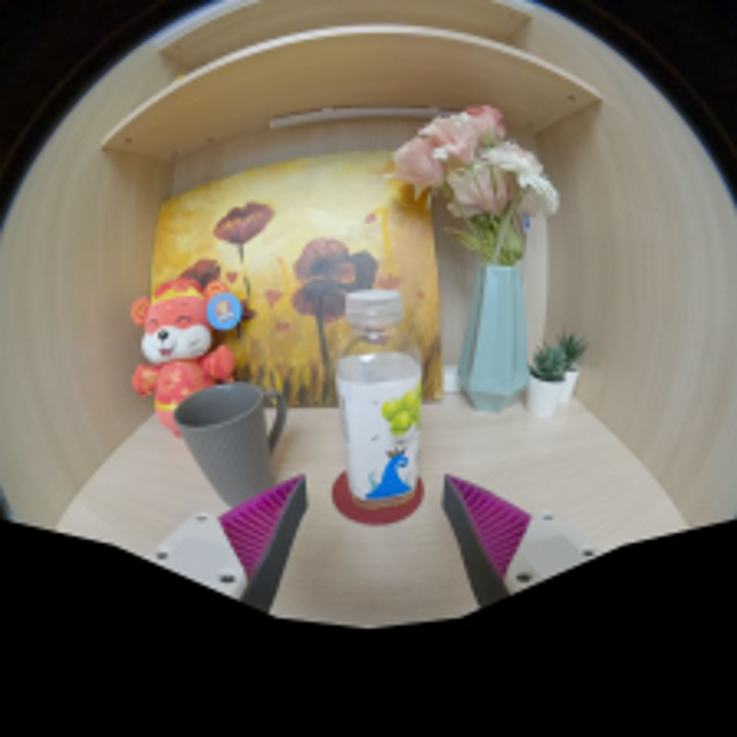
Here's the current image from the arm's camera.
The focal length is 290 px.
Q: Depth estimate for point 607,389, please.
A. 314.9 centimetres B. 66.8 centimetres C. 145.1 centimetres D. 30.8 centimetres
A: D.
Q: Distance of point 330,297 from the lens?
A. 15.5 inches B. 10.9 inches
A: A.
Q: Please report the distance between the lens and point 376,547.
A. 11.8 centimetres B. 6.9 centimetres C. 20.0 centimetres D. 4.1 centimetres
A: C.
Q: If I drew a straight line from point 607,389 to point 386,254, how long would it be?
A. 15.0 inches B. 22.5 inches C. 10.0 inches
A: A.
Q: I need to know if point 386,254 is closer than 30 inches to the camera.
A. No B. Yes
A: B.
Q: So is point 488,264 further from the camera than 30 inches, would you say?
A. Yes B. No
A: B.
